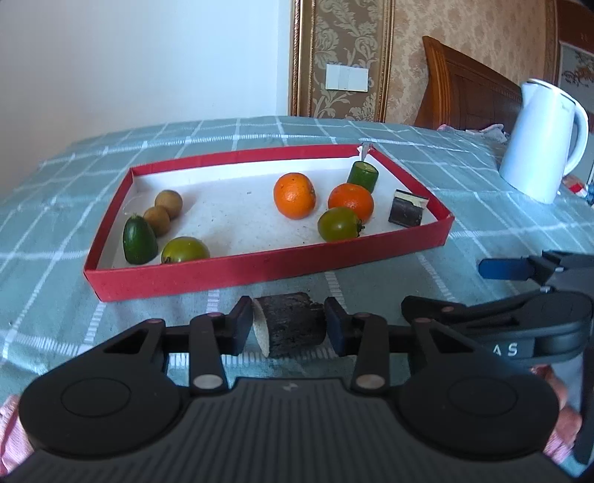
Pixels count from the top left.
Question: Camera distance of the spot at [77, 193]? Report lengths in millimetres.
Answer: 312

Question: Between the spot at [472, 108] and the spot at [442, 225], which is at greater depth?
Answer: spot at [472, 108]

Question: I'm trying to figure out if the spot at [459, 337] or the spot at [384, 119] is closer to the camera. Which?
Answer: spot at [459, 337]

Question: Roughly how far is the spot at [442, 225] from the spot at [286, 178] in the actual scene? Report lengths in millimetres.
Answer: 151

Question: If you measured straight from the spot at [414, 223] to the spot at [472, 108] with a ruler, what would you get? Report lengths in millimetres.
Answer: 1282

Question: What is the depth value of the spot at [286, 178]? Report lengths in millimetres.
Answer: 252

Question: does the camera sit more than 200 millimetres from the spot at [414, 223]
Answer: Yes

